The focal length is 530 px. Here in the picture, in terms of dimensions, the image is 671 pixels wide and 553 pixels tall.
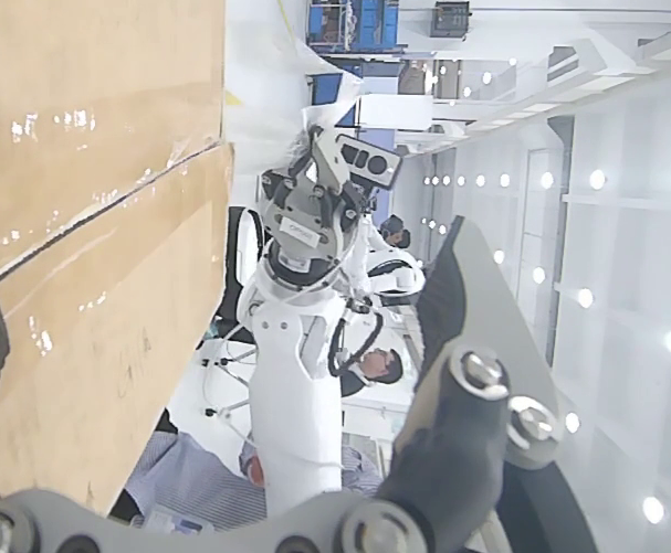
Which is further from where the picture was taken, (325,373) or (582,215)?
(582,215)

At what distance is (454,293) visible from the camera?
101 millimetres

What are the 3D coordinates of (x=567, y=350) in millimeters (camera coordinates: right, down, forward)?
(2527, 789, 6767)

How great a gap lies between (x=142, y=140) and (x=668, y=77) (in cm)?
602.6

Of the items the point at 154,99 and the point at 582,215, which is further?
the point at 582,215

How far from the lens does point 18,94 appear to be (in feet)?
0.369

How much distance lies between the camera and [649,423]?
5629 millimetres

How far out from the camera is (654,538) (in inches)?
221.55

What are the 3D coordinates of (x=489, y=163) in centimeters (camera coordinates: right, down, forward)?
(205.7, -153.9, 767.5)

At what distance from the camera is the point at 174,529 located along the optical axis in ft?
2.848

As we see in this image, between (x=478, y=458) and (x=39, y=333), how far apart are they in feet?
0.378

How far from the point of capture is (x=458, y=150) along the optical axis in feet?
25.877

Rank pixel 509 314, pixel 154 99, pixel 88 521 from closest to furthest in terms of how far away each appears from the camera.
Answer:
1. pixel 88 521
2. pixel 509 314
3. pixel 154 99

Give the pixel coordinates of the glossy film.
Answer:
(49,129)

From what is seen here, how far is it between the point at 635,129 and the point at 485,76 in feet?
7.938

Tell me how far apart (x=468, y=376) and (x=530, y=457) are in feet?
0.041

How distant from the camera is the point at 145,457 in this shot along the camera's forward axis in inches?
37.20

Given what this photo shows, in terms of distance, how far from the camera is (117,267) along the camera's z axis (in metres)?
0.188
